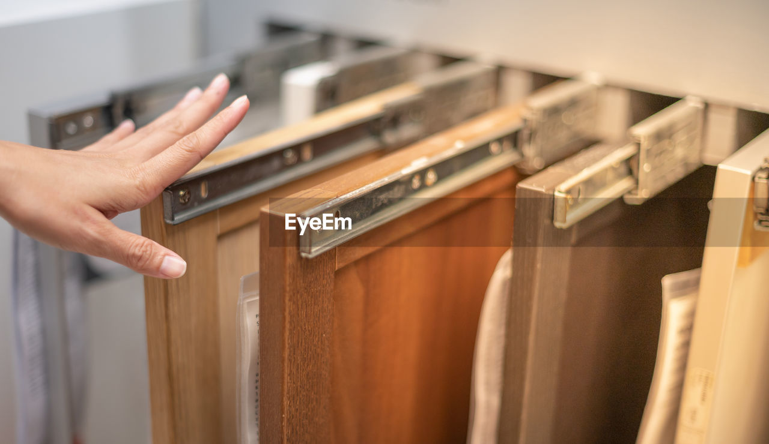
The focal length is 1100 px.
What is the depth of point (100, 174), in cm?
74.8
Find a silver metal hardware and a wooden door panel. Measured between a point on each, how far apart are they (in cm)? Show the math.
Silver metal hardware: at (341, 141), depth ≈ 91.2 cm
Wooden door panel: at (382, 306), depth ≈ 83.4 cm
Difference in the image plane ≈ 13.5 cm
Depth difference = 91.2 − 83.4 = 7.8 cm
Distance = √(difference in the image plane² + depth difference²) = √(13.5² + 7.8²) = 15.6 cm
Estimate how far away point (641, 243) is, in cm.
84.9
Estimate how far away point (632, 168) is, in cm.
83.4
